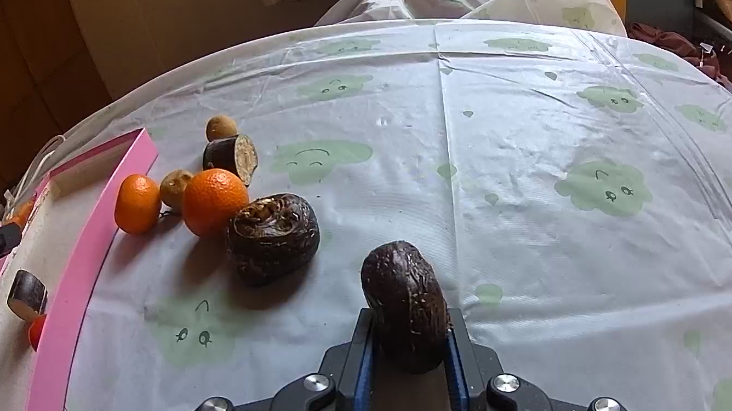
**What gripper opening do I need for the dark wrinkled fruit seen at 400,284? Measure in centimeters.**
2.2 centimeters

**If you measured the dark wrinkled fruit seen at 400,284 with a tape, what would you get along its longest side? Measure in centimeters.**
4.3 centimeters

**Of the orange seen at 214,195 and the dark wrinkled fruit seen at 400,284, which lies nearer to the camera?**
the dark wrinkled fruit

